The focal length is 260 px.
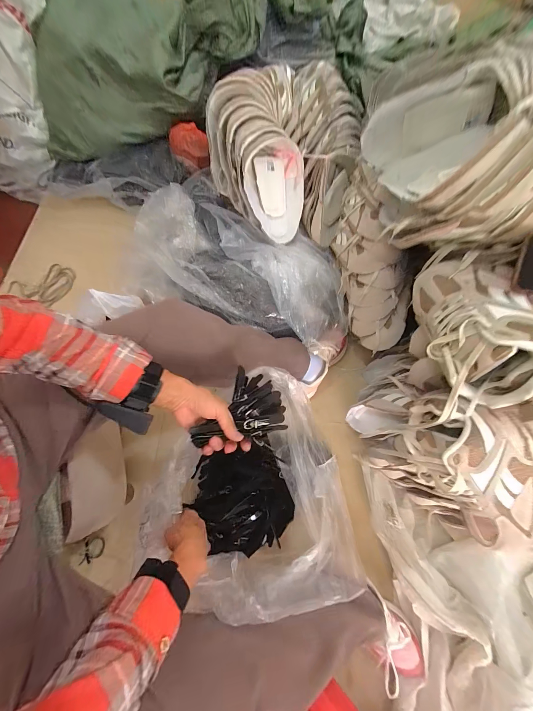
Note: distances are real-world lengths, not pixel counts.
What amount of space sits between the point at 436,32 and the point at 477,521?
2.01 metres

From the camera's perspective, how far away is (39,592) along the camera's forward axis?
318 millimetres

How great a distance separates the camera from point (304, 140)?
27.40 inches

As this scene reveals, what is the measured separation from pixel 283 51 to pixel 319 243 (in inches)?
32.84

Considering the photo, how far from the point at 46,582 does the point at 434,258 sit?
0.73m

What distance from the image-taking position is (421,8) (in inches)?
45.29

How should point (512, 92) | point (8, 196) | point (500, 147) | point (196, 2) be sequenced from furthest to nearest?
point (8, 196) → point (196, 2) → point (512, 92) → point (500, 147)

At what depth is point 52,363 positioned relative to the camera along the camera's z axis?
1.000ft

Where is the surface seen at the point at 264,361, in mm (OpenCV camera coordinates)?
(-5, 11, 537)

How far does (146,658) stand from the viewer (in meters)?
0.26

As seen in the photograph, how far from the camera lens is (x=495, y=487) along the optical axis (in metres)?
0.36

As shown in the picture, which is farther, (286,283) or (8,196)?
(8,196)

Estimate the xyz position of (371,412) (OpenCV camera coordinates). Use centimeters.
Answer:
(25.3, 13.7, 63.8)

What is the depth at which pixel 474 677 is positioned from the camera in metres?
0.47

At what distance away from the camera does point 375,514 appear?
594 mm

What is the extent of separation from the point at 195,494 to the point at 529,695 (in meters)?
0.65

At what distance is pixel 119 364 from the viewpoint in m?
0.34

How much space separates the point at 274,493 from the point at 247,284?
482 mm

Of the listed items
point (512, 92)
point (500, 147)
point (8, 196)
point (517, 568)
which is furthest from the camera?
point (8, 196)

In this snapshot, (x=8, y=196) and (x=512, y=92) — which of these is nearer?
(x=512, y=92)

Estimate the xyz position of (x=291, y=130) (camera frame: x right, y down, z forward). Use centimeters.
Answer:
(6.6, -60.8, 71.5)

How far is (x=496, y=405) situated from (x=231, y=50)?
1.26 meters

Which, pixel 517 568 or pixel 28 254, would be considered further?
pixel 28 254
